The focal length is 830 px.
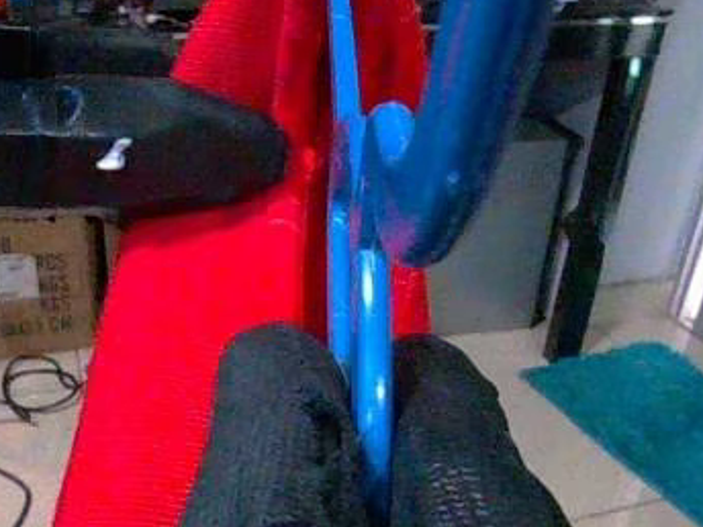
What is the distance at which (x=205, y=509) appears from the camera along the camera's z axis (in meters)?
0.063

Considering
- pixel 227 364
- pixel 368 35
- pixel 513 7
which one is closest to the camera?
pixel 513 7

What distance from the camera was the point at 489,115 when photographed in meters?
0.058

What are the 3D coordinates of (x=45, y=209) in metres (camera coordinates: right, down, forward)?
(-0.059, -0.010, 0.155)

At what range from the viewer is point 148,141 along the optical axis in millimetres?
153

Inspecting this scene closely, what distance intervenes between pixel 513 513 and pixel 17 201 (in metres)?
0.120

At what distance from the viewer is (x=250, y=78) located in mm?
164

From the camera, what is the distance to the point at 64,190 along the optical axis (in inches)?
6.03

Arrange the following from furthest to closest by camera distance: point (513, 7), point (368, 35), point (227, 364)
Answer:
point (368, 35) → point (227, 364) → point (513, 7)

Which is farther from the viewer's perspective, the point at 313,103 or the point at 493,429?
the point at 313,103

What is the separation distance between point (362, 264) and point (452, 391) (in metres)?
0.017

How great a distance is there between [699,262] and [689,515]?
58.4 cm

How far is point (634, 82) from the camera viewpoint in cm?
135.4

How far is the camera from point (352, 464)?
6.8cm

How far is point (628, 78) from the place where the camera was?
4.426ft

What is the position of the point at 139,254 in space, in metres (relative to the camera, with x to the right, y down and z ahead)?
(-0.042, -0.002, 0.160)

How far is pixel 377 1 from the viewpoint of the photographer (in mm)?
153

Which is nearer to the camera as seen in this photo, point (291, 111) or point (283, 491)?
point (283, 491)

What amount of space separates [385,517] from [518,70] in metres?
0.038

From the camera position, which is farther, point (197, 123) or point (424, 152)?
point (197, 123)

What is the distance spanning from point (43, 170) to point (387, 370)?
0.098m

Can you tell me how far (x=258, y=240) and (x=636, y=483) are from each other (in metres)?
1.267

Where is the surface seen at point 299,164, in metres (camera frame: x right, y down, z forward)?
(-0.011, -0.020, 0.168)
